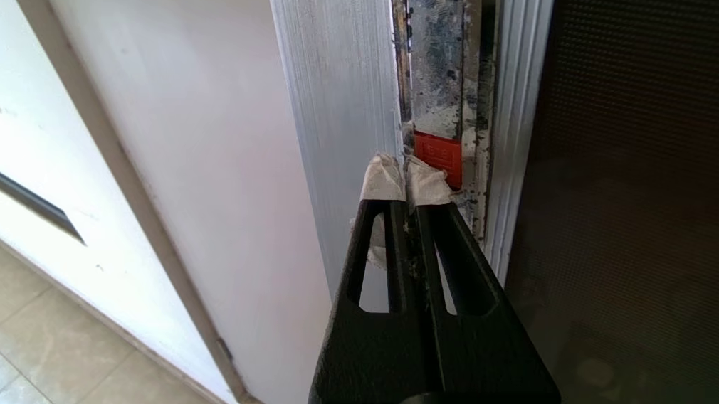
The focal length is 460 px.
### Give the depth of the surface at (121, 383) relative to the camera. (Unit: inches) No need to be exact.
65in

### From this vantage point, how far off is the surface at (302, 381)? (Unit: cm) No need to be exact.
102cm

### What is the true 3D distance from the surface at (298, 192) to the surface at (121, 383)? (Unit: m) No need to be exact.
1.52m

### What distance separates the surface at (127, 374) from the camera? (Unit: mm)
1674mm

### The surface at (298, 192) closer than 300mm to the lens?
No

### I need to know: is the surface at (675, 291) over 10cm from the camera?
Yes

